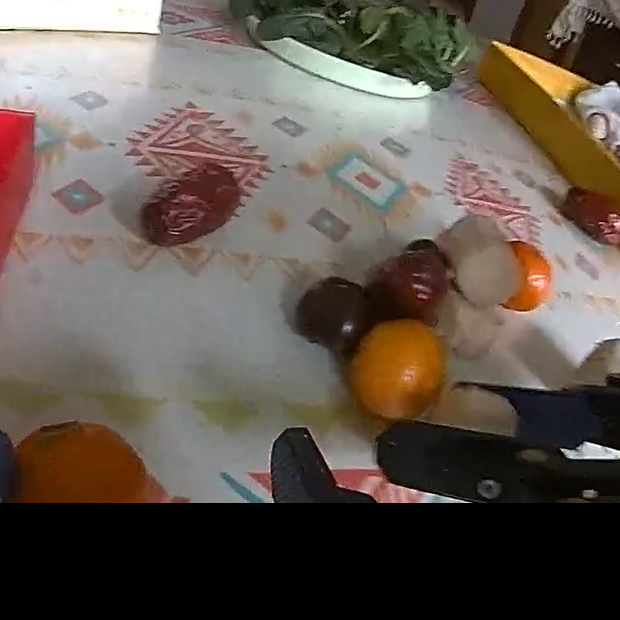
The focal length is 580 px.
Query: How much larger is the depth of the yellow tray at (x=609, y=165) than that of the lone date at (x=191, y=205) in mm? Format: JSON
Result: {"value_mm": 180}
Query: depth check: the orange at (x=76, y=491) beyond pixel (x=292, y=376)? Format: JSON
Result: {"value": false}
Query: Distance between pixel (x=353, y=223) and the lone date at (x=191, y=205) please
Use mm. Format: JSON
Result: {"value_mm": 90}
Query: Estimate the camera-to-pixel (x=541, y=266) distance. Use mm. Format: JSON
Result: {"value_mm": 256}
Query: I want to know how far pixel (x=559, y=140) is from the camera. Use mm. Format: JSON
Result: {"value_mm": 442}
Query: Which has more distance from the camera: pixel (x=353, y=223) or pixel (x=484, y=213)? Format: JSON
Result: {"value": "pixel (x=484, y=213)"}
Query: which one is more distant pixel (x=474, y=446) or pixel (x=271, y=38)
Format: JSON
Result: {"value": "pixel (x=271, y=38)"}
